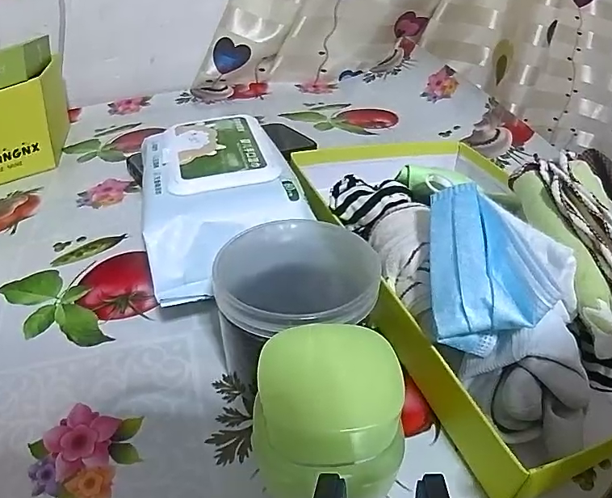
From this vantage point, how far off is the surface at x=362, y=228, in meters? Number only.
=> 0.289
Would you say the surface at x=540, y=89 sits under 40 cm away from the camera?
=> no
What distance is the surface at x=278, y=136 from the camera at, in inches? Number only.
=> 18.3
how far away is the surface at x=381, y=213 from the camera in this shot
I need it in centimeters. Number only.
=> 27.7
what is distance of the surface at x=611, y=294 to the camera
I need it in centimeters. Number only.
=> 20.9
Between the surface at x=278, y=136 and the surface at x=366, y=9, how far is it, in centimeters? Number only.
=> 25.0
